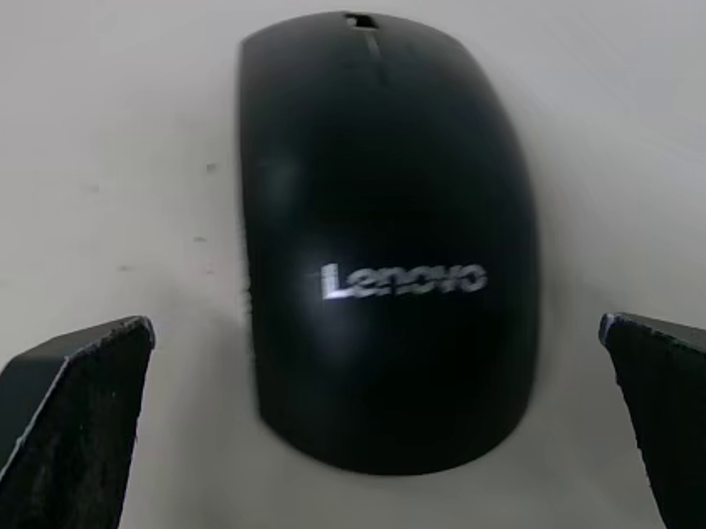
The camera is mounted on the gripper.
Is pixel (698, 341) further away from the camera than pixel (274, 509)? (yes/no) Answer: no
Would you say pixel (234, 429) sits under 24cm away from the camera? (yes/no) Answer: yes
Tell me the distance from the viewpoint to pixel (419, 435). Use cm. Number only. Answer: 11.1
distance from pixel (261, 214) to pixel (419, 435)? Use cm. Number only. Answer: 4.7
I want to know how far pixel (261, 214) is from the camera. Use cm. Number only. Answer: 11.9
From the viewpoint of this shot, is pixel (511, 457) under 4.9cm away? (yes/no) Answer: no
